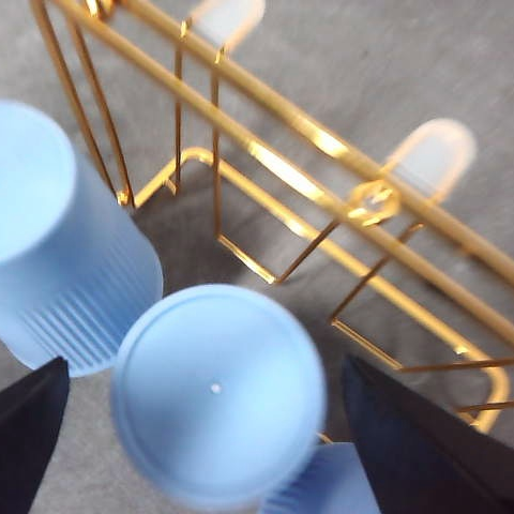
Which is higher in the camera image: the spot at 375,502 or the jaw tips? In the camera image, the jaw tips appear higher than the spot at 375,502.
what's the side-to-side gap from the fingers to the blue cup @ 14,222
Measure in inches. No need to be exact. Around 2 in left.
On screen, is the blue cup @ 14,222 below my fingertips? No.
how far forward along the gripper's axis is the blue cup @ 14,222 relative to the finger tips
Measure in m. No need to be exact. 0.03 m ahead.
